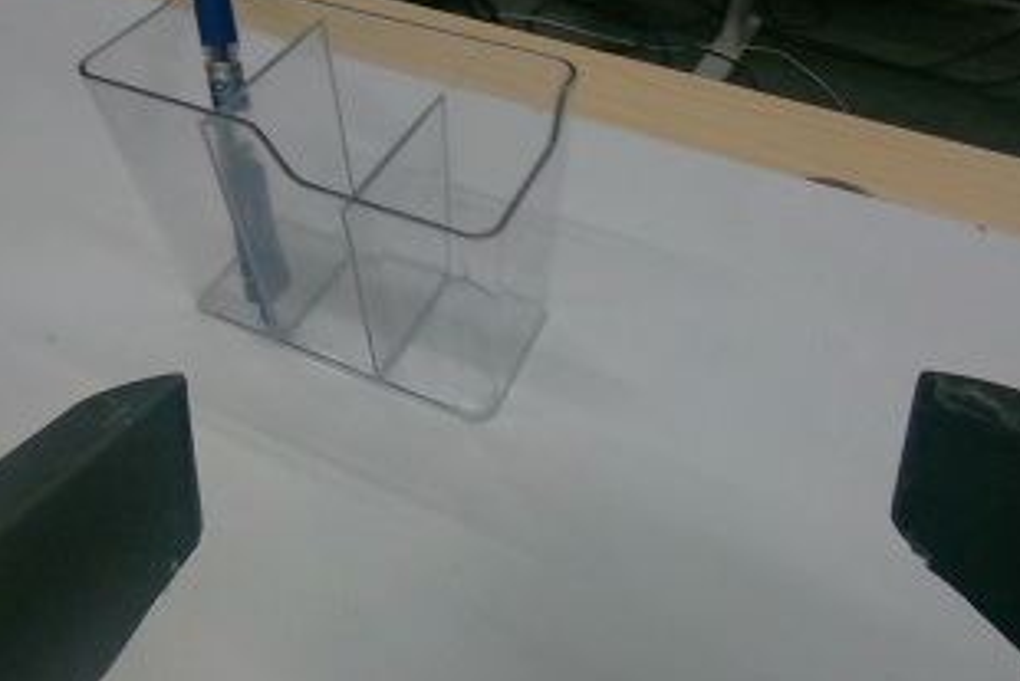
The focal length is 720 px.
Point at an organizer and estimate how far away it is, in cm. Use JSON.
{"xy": [320, 268], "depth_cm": 21.2}
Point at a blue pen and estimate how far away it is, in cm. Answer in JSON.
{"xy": [264, 277], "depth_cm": 23.3}
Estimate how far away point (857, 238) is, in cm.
29.3
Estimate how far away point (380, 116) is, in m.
0.231
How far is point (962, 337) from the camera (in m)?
0.262
